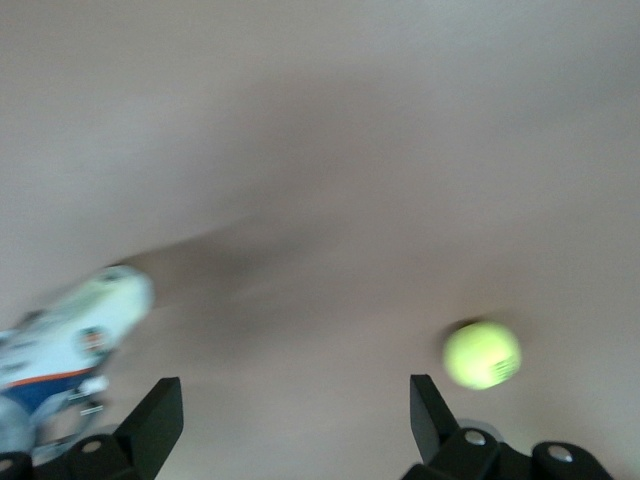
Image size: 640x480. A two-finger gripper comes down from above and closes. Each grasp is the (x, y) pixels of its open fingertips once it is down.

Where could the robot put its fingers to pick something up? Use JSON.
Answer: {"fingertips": [[442, 367], [520, 343]]}

